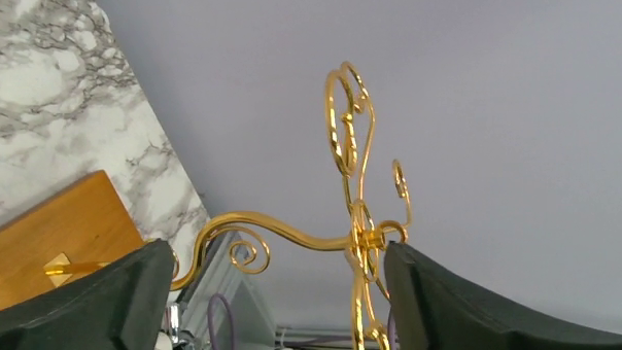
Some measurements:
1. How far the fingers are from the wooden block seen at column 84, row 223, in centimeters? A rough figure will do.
approximately 35 cm
